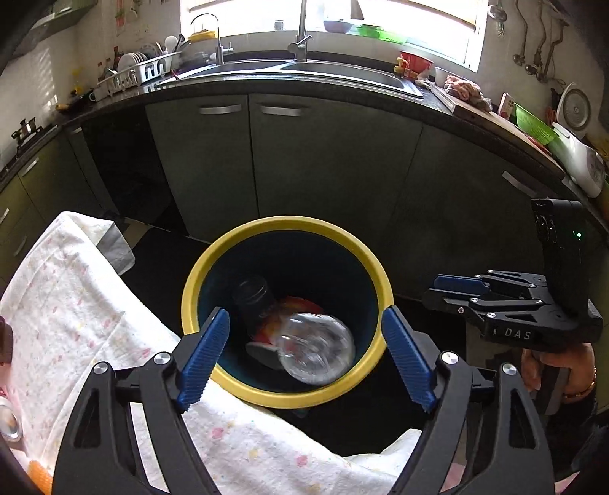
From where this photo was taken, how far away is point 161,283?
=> roughly 93.3 cm
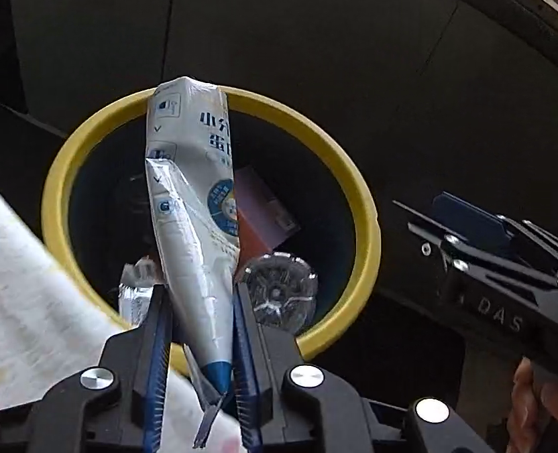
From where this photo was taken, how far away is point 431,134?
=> roughly 63.1 cm
